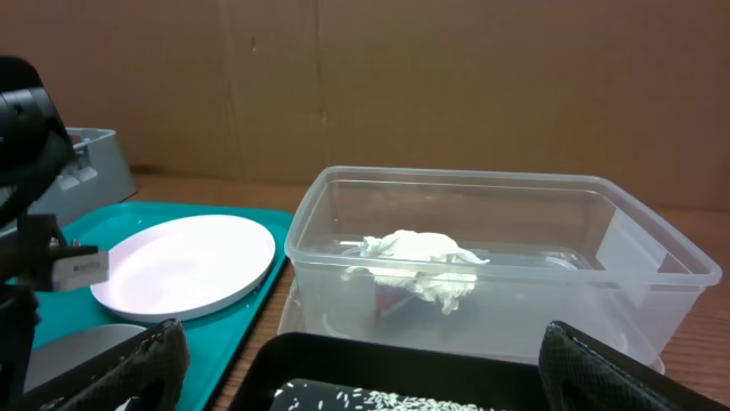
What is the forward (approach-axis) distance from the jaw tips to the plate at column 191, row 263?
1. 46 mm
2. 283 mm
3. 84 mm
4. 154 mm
2
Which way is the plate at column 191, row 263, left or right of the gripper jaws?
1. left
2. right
1
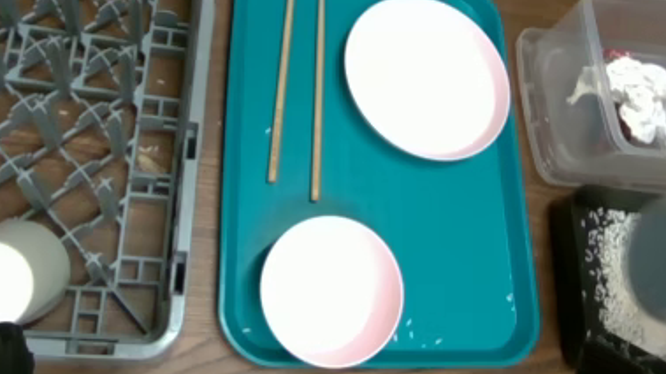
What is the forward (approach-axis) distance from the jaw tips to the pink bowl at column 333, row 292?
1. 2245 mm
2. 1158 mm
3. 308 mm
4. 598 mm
3
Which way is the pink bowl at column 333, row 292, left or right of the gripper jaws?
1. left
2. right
2
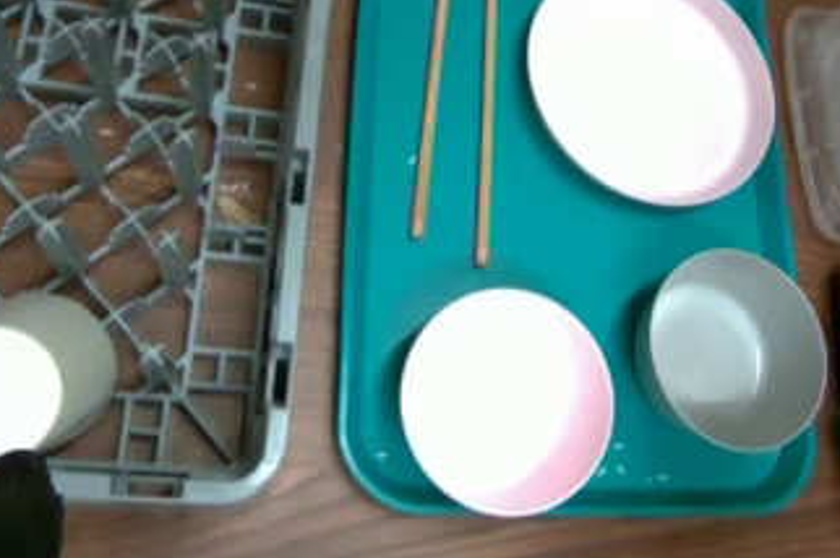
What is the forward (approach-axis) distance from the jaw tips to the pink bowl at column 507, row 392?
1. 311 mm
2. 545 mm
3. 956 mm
1
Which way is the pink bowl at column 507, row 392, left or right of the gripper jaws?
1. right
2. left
1
